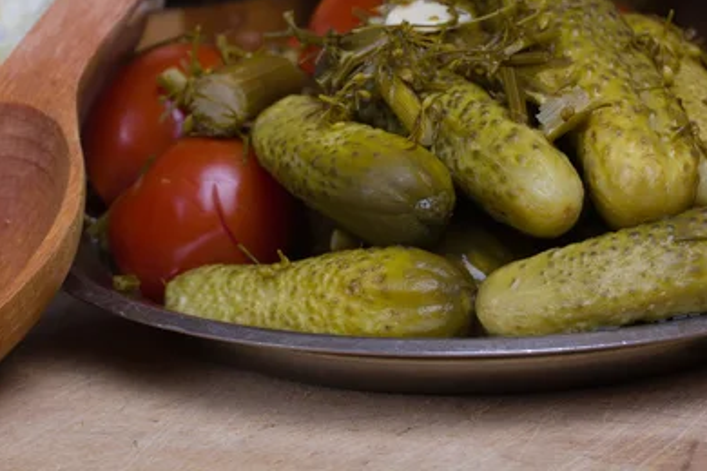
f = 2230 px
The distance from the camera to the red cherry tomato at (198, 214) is 24 in.
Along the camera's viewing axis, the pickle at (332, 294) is 22 in out.
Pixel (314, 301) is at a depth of 22 in.
